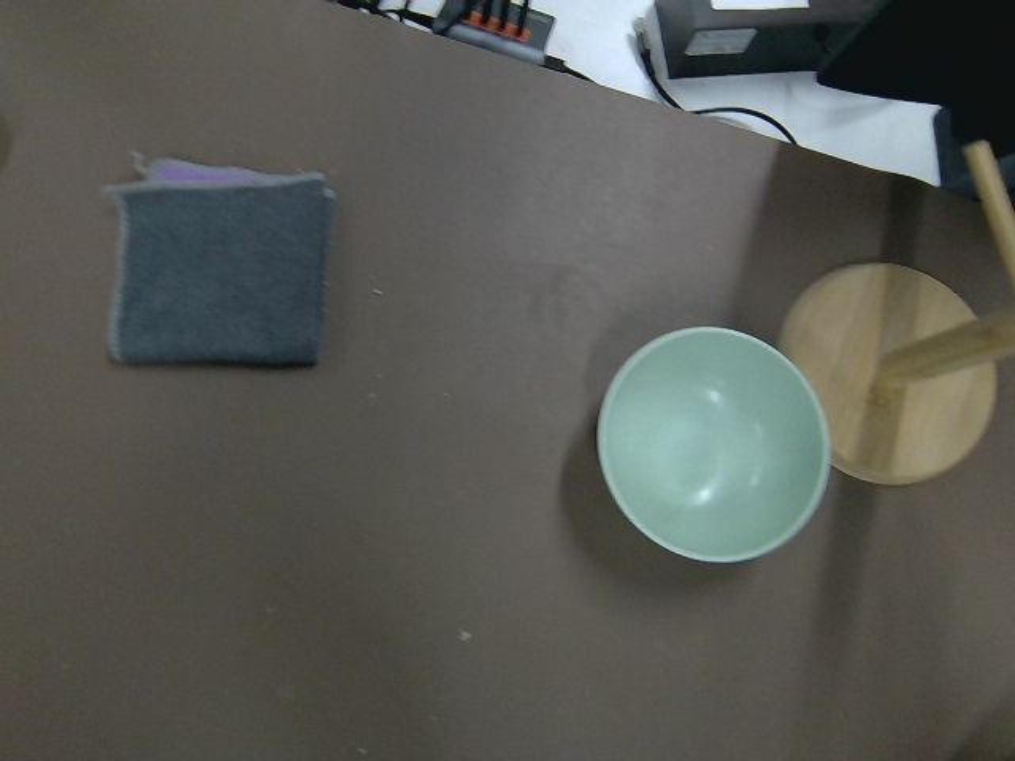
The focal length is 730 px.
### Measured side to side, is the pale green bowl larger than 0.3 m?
no

